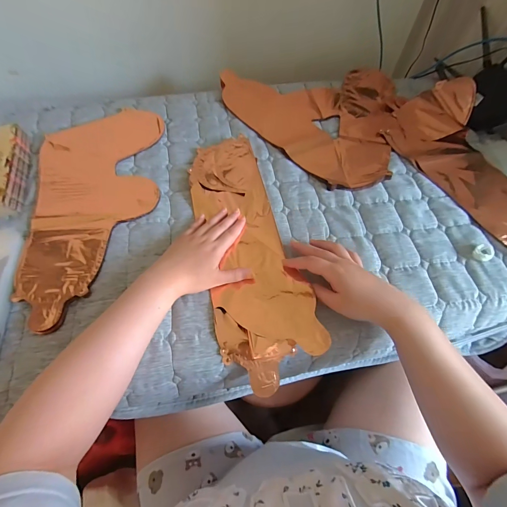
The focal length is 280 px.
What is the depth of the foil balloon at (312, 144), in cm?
59.7
